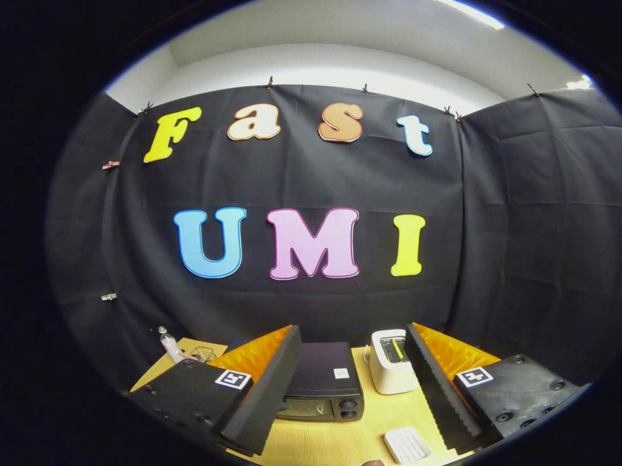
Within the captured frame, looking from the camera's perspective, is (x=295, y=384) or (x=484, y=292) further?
(x=484, y=292)

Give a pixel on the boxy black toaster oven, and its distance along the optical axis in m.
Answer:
(322, 382), 0.320 m

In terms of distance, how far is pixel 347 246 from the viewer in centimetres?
82.5

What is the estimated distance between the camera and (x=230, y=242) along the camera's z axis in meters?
0.795

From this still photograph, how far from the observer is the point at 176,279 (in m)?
0.764

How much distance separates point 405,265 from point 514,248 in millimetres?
550

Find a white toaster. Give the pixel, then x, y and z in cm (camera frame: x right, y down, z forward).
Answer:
[392,372], at (17.0, 37.5, 36.4)

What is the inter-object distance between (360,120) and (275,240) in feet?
2.379

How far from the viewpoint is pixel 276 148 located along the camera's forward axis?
806 millimetres

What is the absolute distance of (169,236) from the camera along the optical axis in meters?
0.767

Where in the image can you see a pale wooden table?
(345, 440)

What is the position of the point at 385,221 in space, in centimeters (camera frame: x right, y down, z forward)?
(30.7, -5.6, 83.8)

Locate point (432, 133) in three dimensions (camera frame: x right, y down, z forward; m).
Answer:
(0.608, -0.628, 0.870)

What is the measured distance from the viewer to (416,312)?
0.855 metres

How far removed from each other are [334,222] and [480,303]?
90.9 cm

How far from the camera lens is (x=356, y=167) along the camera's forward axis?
0.835 m

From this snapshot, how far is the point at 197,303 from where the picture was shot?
0.771 meters

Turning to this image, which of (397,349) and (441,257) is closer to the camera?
(397,349)

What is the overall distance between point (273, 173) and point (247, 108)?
424 mm
